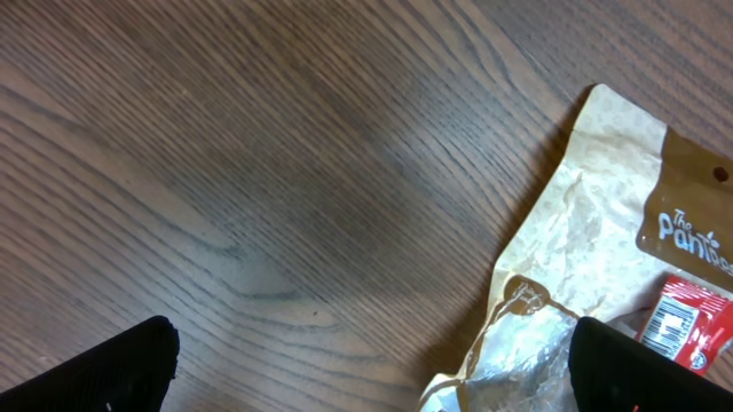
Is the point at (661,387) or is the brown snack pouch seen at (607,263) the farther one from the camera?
The brown snack pouch seen at (607,263)

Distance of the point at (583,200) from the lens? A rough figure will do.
19cm

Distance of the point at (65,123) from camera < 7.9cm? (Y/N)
N

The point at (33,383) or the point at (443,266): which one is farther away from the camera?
The point at (443,266)

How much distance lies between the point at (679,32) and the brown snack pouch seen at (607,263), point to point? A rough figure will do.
12cm

